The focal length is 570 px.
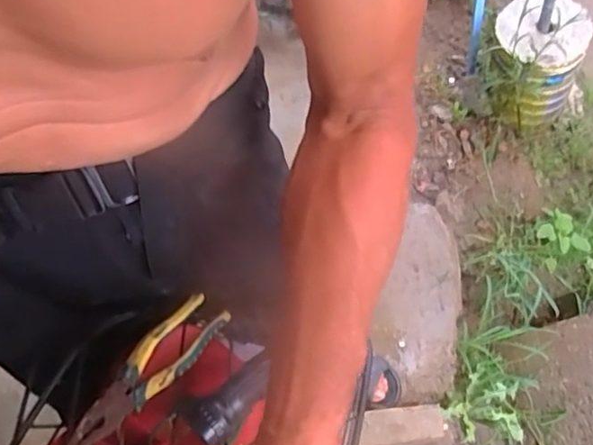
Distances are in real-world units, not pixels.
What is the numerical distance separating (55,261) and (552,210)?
1.61m

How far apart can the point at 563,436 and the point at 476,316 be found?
415 millimetres

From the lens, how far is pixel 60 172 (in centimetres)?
40.4

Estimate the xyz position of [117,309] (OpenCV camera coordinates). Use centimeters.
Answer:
(-18.8, 9.6, 63.2)

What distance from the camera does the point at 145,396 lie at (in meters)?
0.55

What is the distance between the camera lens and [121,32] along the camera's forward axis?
280 mm

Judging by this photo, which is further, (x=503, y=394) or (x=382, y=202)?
(x=503, y=394)

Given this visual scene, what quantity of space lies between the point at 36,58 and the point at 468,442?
1.30 metres

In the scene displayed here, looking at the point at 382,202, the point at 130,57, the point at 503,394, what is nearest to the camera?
the point at 130,57

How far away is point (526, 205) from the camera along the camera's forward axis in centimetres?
171.1

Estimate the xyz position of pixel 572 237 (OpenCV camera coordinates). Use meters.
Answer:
(0.781, 0.042, 1.510)

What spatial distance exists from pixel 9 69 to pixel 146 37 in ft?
0.23

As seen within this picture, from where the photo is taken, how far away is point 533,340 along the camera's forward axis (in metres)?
1.61

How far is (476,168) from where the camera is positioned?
5.737 ft

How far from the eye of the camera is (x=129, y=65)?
0.31 metres

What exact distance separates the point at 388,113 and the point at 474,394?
1.21 meters

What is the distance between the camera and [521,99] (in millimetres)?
1685

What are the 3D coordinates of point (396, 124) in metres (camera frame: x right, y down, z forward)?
(0.071, -0.066, 0.390)

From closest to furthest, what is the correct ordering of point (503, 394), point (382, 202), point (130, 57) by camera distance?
point (130, 57) → point (382, 202) → point (503, 394)

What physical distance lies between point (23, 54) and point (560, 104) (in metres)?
1.87

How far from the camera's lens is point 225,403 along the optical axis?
0.52 m
